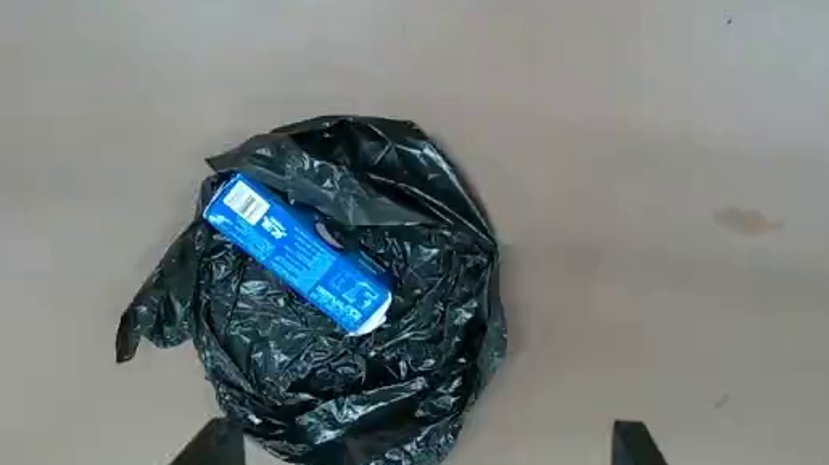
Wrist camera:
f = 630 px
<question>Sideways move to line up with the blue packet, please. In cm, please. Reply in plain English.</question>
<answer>The off-center distance of the blue packet from the gripper centerline is 15.9 centimeters to the left.</answer>
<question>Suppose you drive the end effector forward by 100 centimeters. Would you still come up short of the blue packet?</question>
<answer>no</answer>
